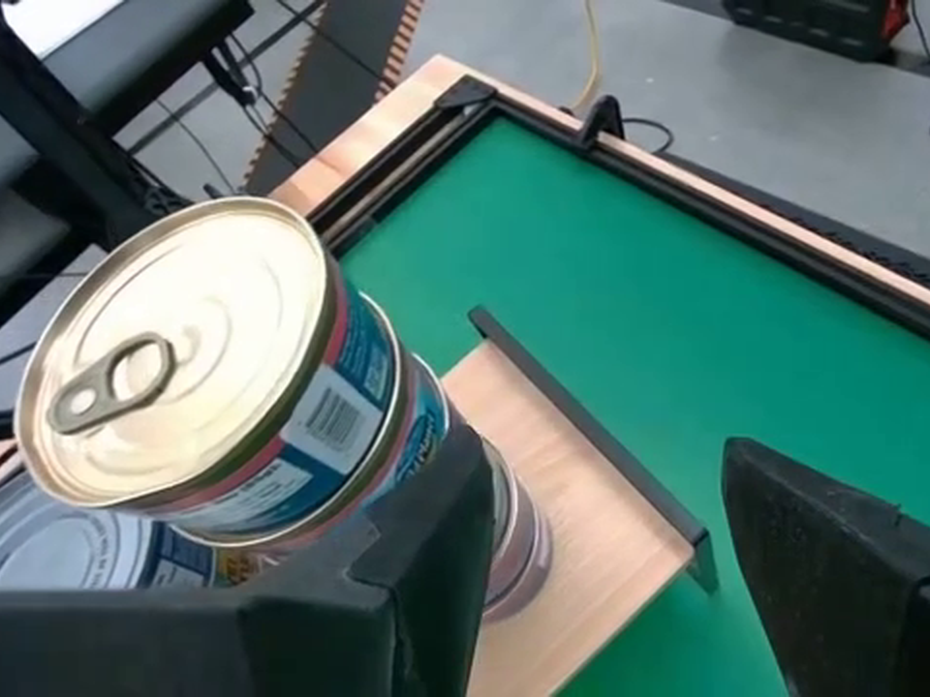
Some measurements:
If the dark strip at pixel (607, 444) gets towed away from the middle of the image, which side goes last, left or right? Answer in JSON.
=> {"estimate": "left"}
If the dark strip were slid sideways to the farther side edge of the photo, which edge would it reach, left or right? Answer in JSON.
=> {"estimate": "left"}
